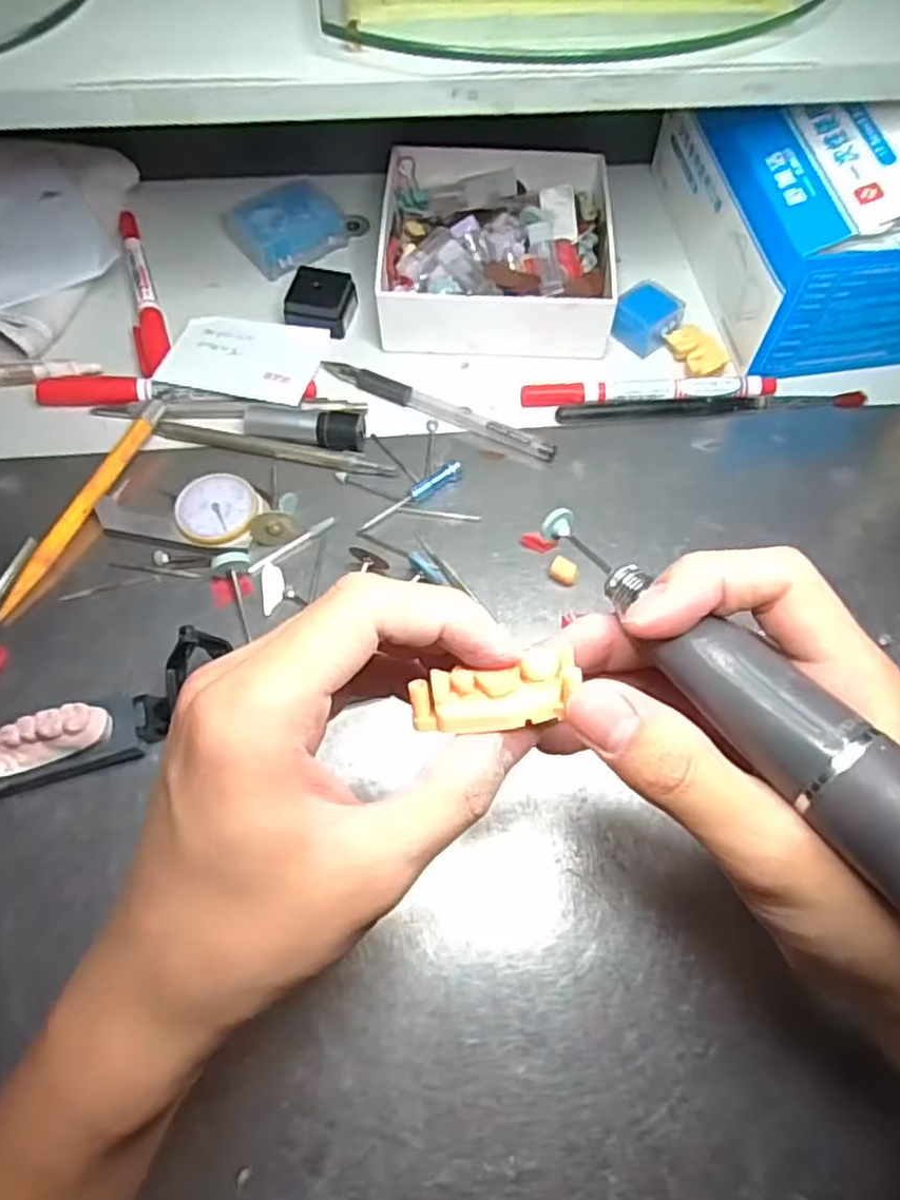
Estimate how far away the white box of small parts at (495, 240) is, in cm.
42.4
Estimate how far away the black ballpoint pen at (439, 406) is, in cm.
38.8
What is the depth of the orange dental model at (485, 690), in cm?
19.7
